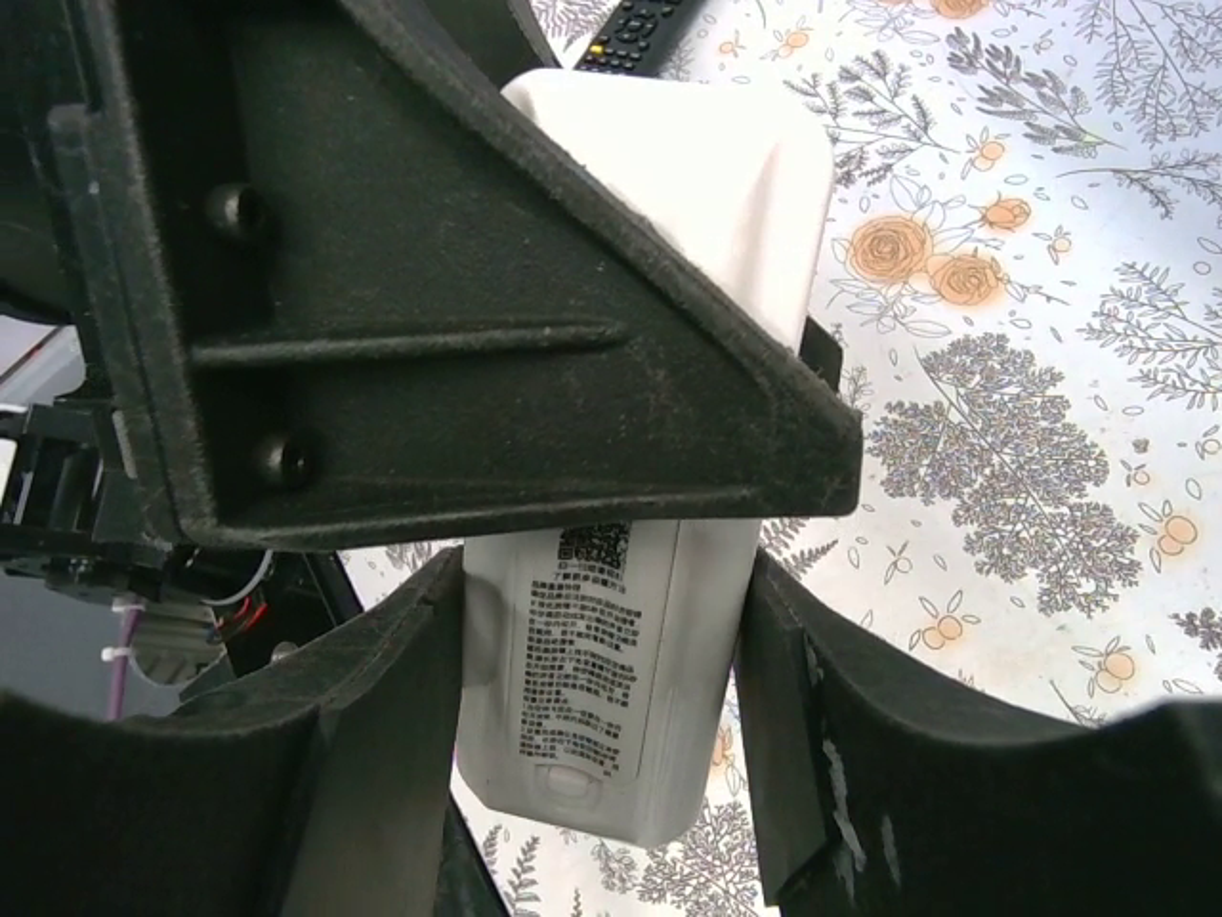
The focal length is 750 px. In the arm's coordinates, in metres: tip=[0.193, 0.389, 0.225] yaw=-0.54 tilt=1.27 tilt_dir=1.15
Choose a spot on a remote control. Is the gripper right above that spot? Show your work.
Remote control: pixel (634, 42)
Where the gripper would land: (604, 563)
Error right in the image ≈ -0.048 m (as if seen from straight overhead; perspective puts the point's pixel right of the landing spot)
Error up in the image ≈ 0.369 m
Image right, in the arm's axes = (cos(yaw), sin(yaw)) = (cos(-0.54), sin(-0.54)) = (0.858, -0.514)
Image up, in the arm's axes = (-sin(yaw), cos(yaw)) = (0.514, 0.858)
Move = error right · image right + error up · image up = -0.048 · (0.858, -0.514) + 0.369 · (0.514, 0.858) = (0.148, 0.341) m
Goal = tip + move = (0.193, 0.389) + (0.148, 0.341) = (0.341, 0.730) m
Distance to move = √(0.148² + 0.341²) = 0.372 m
Lined up (within 0.02 m)? 0.372 ≥ 0.02, so no
